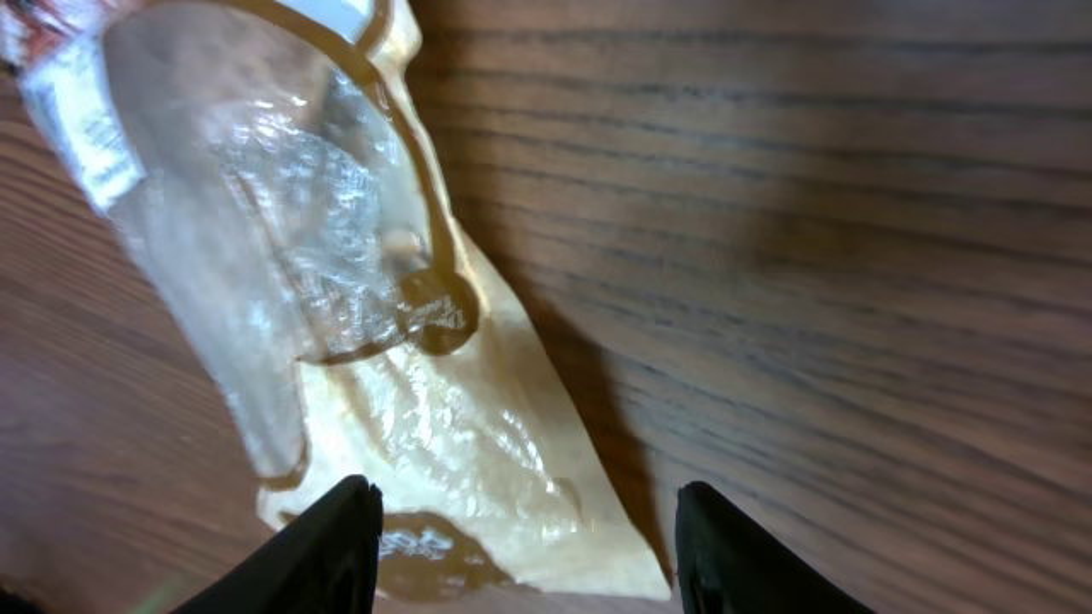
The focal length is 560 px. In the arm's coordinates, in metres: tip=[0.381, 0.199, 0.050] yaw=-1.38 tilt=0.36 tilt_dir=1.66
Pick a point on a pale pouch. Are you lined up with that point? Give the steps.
Pale pouch: pixel (248, 156)
Where the gripper would land: (620, 360)
Error right in the image ~ -0.081 m
Error up in the image ~ 0.052 m
Image right, in the arm's axes = (cos(yaw), sin(yaw)) = (cos(-1.38), sin(-1.38)) = (0.190, -0.982)
Image up, in the arm's axes = (-sin(yaw), cos(yaw)) = (0.982, 0.190)
Move = error right * image right + error up * image up = -0.081 * (0.190, -0.982) + 0.052 * (0.982, 0.190) = (0.036, 0.089) m
Goal = tip + move = (0.381, 0.199) + (0.036, 0.089) = (0.417, 0.288) m
Length of the move = sqrt(0.036**2 + 0.089**2) = 0.096 m
Lined up (within 0.02 m)? 0.096 >= 0.02, so no
